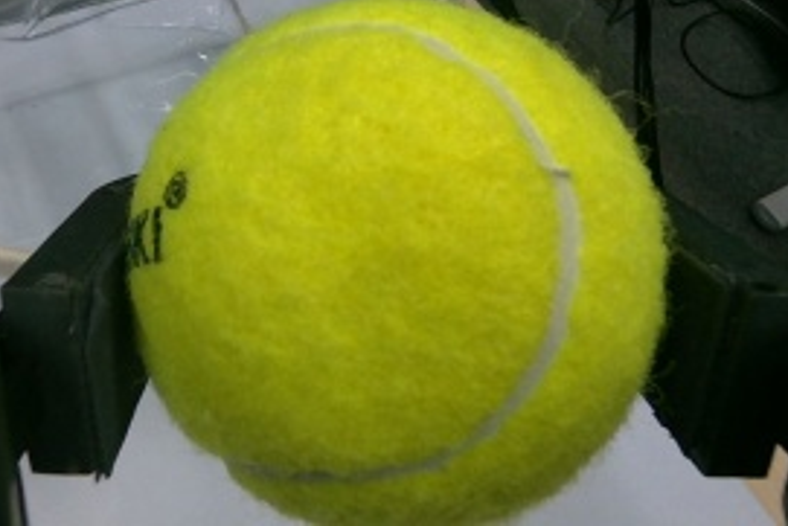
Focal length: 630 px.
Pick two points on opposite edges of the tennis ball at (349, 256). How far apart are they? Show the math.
True span ≈ 5.9 cm
Edge pixels: (128, 250), (663, 266)
Span in pixels = √((663 − 128)² + (266 − 250)²) = 535 px
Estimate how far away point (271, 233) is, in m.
0.06
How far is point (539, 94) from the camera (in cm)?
6.5
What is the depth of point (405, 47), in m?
0.07
